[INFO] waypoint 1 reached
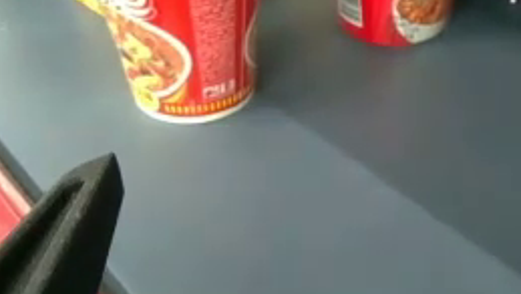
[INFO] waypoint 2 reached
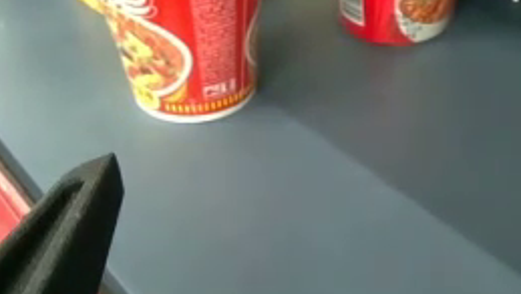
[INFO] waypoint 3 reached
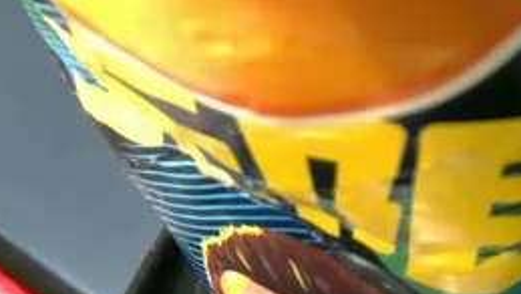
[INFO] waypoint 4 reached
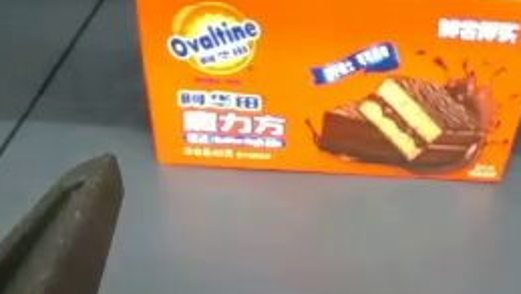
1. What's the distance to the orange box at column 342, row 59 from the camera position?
The depth is 30.1 cm.
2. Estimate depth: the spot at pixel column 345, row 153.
About 33.1 cm.
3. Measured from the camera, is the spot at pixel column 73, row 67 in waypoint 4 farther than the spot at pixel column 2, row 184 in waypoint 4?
Yes
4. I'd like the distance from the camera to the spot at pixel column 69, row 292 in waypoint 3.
I'd say 21.5 cm.
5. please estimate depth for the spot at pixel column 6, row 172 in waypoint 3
Close to 24.4 cm.
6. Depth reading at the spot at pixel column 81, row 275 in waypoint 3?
Looks like 21.7 cm.
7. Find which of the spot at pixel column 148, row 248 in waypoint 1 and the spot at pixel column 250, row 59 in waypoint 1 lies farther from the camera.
The spot at pixel column 250, row 59 in waypoint 1, I'd say.
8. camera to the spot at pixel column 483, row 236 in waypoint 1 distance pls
Roughly 28.0 cm from the viewpoint.
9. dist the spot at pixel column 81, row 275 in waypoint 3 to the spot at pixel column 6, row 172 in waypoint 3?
Around 5.3 cm.
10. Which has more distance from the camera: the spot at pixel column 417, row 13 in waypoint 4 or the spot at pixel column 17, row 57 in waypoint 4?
The spot at pixel column 17, row 57 in waypoint 4.
